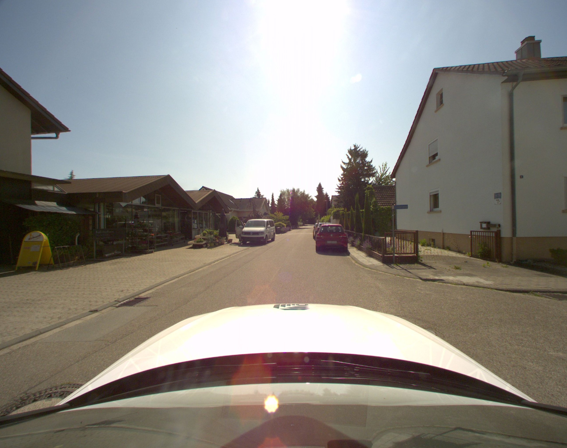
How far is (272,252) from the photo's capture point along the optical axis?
37.5 feet

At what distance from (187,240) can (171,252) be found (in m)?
5.81

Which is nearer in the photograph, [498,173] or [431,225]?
[498,173]

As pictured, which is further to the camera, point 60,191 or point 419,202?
point 419,202

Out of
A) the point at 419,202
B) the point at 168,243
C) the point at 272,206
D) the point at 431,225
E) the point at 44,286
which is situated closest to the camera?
the point at 44,286

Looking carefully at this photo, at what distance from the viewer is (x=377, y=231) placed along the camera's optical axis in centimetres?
2192

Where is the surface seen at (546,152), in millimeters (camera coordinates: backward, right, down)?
(-7185, 9101, -2455)

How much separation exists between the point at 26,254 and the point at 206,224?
41.2ft

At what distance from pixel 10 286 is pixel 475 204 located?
622 inches

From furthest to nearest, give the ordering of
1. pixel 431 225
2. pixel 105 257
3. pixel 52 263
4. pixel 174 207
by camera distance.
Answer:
1. pixel 174 207
2. pixel 431 225
3. pixel 105 257
4. pixel 52 263

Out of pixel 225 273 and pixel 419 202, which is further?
pixel 419 202

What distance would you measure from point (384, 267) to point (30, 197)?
1514 cm

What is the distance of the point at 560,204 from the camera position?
7.16 metres

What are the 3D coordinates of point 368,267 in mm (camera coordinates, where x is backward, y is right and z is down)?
(-7555, 3026, 1520)

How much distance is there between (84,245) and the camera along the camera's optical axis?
34.0 ft

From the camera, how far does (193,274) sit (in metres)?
7.10

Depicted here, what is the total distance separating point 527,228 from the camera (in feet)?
24.0

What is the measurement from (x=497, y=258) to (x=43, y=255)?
16526mm

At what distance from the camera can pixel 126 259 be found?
10175 mm

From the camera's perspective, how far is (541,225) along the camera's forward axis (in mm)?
7257

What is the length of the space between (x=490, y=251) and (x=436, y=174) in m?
4.98

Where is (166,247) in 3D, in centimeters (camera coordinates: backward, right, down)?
(-1466, -797, 159)

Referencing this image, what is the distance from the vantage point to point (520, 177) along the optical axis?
7.31m
